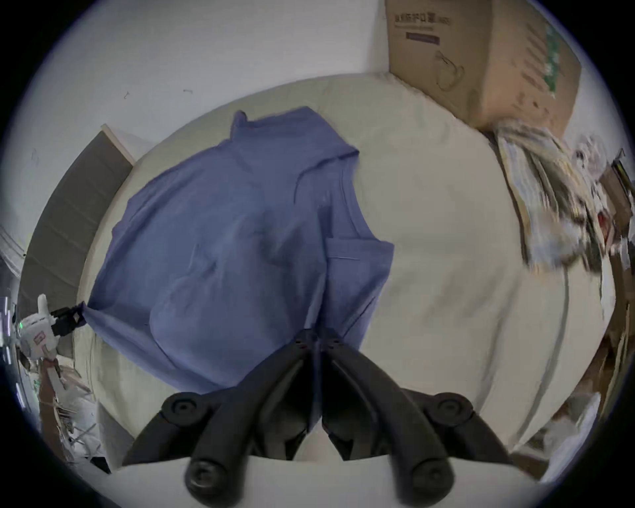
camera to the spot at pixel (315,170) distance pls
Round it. about 24 centimeters
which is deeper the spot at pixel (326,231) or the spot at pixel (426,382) the spot at pixel (326,231)
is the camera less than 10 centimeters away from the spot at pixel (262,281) no
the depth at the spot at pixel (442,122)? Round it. about 29 centimeters
